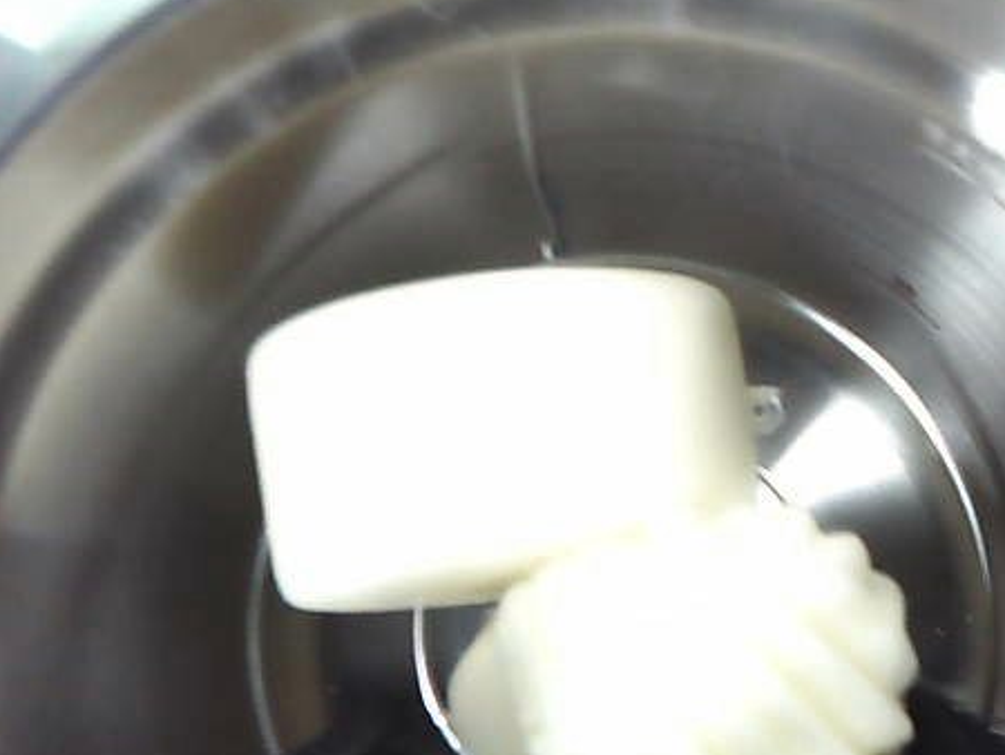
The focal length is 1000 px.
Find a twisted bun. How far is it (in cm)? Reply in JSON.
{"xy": [691, 709], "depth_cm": 9.7}
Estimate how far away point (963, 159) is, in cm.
11.0
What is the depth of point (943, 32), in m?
0.100
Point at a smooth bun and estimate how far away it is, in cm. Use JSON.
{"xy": [490, 429], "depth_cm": 10.5}
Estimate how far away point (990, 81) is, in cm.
10.2
